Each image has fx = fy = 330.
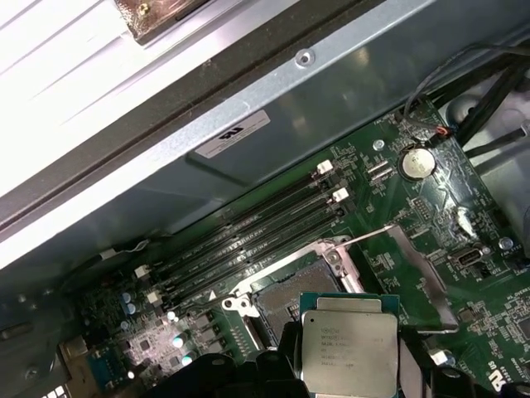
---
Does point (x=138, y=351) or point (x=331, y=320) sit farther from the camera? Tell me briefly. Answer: Point (x=138, y=351), I'd say.
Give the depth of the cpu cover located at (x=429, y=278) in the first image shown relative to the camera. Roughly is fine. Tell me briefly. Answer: 0.21 metres.
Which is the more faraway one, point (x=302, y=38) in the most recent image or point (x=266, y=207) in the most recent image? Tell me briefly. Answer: That would be point (x=266, y=207) in the most recent image.
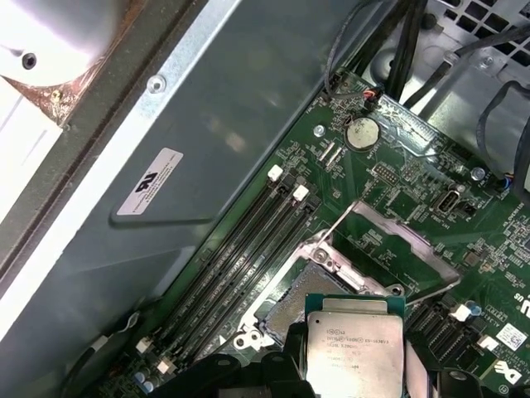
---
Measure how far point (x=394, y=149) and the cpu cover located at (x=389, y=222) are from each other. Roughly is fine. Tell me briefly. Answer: Just about 0.05 metres.
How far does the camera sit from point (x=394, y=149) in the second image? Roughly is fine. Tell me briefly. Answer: That's 0.20 metres.
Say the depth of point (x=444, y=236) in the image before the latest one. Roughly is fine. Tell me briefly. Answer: Around 0.21 metres.
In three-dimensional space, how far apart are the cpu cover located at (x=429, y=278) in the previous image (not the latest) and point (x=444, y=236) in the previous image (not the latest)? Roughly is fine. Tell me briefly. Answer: Best guess: 0.03 metres.
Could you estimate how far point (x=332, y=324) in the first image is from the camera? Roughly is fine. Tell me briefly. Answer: About 0.14 metres.
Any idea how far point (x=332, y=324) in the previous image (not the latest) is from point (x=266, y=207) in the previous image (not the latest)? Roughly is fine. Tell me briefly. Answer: It's about 0.10 metres.
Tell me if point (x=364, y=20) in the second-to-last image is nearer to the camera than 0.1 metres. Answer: Yes
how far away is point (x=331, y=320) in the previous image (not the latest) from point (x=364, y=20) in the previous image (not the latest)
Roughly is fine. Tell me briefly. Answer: Somewhere around 0.11 metres.
